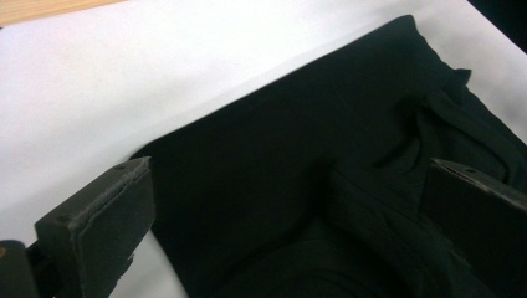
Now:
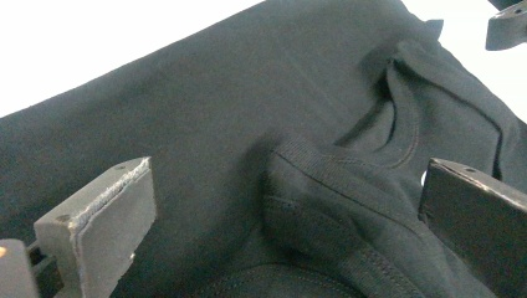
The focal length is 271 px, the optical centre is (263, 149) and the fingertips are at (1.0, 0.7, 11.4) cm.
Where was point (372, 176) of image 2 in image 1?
[399, 190]
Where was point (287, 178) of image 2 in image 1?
[341, 184]
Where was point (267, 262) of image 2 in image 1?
[324, 238]
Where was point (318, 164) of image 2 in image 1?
[361, 178]
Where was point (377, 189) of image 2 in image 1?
[401, 198]
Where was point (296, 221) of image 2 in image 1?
[346, 212]
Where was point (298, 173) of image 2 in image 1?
[348, 182]
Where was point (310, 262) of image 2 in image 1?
[355, 242]
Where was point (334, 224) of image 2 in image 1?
[372, 216]
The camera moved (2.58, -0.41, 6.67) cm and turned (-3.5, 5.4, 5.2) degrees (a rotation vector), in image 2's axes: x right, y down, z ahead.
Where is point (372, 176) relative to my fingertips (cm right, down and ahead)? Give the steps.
In image 1: (399, 190)
Lens distortion: small
Corrected for the turn = (399, 190) rotated by (3.5, -5.4, -5.2) degrees = (370, 161)
Disparity in y = 161 − 176 = -15 px
Pixels from centre = 161 − 149 = 12 px
Depth = (focal length × move down − pixels from centre × move ahead) ÷ disparity = (271 × (-0.41) − 12 × 6.67) ÷ (-15) = (-111.11 − 80.04) ÷ (-15) = -191.15 ÷ (-15) = 12.7 cm
Right of the camera = (x − centre x) × depth ÷ focal length = (372 − 263) × 12.7 ÷ 271 = 5.1 cm
Down from the camera = (y − centre y) × depth ÷ focal length = (176 − 149) × 12.7 ÷ 271 = 1.3 cm
Offset = (right, down, depth) − fingertips = (5.1, 1.3, 12.7) − (1.0, 0.7, 11.4) = (4.1, 0.6, 1.3) cm
Between the fingers? maybe
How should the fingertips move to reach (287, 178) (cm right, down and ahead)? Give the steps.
In image 1: (341, 184)
Lens distortion: small
Corrected for the turn = (341, 184) rotated by (3.5, -5.4, -5.2) degrees = (316, 161)
Disparity in x = 316 − 287 = 29 px
Pixels from centre = 316 − 263 = 53 px
Depth = (focal length × move right − pixels from centre × move ahead) ÷ disparity = (271 × 2.58 − 53 × 6.67) ÷ 29 = (699.18 − 353.51) ÷ 29 = 345.67 ÷ 29 = 11.9 cm
Right of the camera = (x − centre x) × depth ÷ focal length = (287 − 263) × 11.9 ÷ 271 = 1.1 cm
Down from the camera = (y − centre y) × depth ÷ focal length = (178 − 149) × 11.9 ÷ 271 = 1.3 cm
Offset = (right, down, depth) − fingertips = (1.1, 1.3, 11.9) − (1.0, 0.7, 11.4) = (0.1, 0.6, 0.5) cm
Between the fingers? yes
